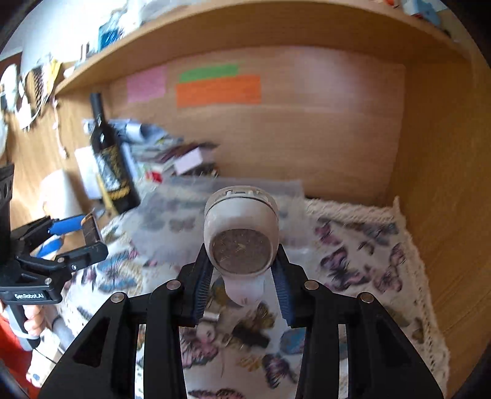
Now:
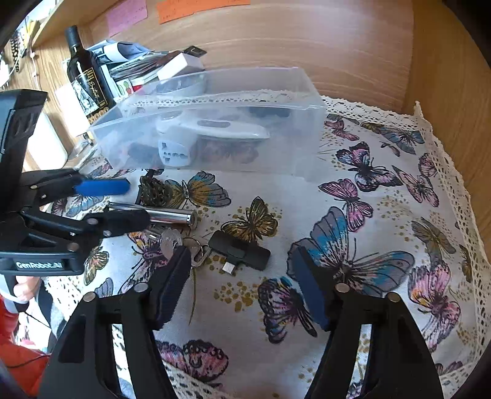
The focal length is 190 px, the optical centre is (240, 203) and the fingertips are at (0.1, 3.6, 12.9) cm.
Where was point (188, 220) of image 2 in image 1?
[217, 318]
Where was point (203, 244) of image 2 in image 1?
[227, 332]
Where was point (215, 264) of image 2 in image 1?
[236, 344]
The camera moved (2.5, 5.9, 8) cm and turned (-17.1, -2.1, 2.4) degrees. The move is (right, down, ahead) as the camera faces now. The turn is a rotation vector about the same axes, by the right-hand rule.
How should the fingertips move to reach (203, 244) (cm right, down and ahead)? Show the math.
Match in image 1: (227, 332)
Lens distortion: significant, but it mostly cancels in the depth
Without the rotation = (227, 332) rotated by (17.1, 2.1, -2.4) degrees = (239, 261)
Shift in x = 239 - 203 = 36 px
Pixels from centre = 239 - 240 = -1 px
Depth = (focal length * move right - pixels from centre * move ahead) / shift = (190 * 2.5 - (-1) * 8) / 36 = (475 - (-8)) / 36 = 483 / 36 = 13.4 cm
Right of the camera = (x - centre x) * depth / focal length = (203 - 240) * 13.4 / 190 = -2.6 cm
Down from the camera = (y - centre y) * depth / focal length = (244 - 203) * 13.4 / 190 = 2.9 cm
Offset = (right, down, depth) - fingertips = (-2.6, 2.9, 13.4) - (0.1, 3.6, 12.9) = (-2.7, -0.7, 0.5) cm
Between the fingers? maybe
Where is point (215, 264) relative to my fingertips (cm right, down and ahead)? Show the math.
Match in image 1: (236, 344)
Lens distortion: significant, but it mostly cancels in the depth
Without the rotation = (236, 344) rotated by (17.1, 2.1, -2.4) degrees = (247, 270)
Shift in x = 247 - 215 = 32 px
Pixels from centre = 247 - 240 = 7 px
Depth = (focal length * move right - pixels from centre * move ahead) / shift = (190 * 2.5 - 7 * 8) / 32 = (475 - 56) / 32 = 419 / 32 = 13.1 cm
Right of the camera = (x - centre x) * depth / focal length = (215 - 240) * 13.1 / 190 = -1.7 cm
Down from the camera = (y - centre y) * depth / focal length = (264 - 203) * 13.1 / 190 = 4.2 cm
Offset = (right, down, depth) - fingertips = (-1.7, 4.2, 13.1) - (0.1, 3.6, 12.9) = (-1.8, 0.6, 0.2) cm
Between the fingers? yes
